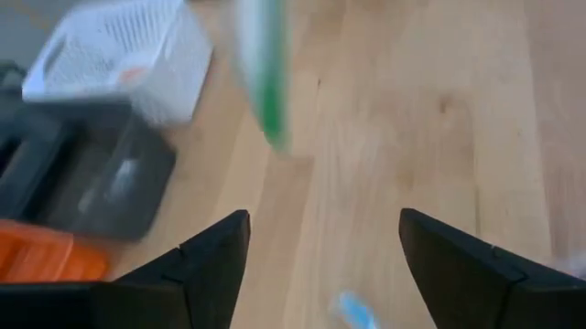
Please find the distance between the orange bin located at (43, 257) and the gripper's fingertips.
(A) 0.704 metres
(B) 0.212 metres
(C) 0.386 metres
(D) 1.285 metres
C
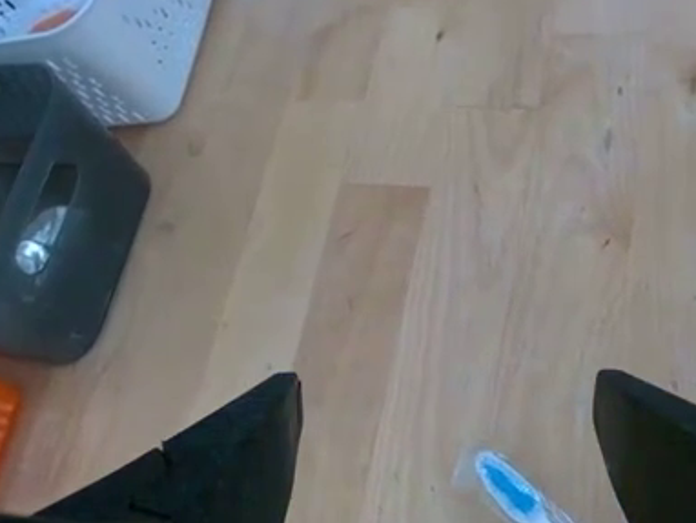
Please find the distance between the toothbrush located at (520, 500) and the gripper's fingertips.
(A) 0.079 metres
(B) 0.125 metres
B
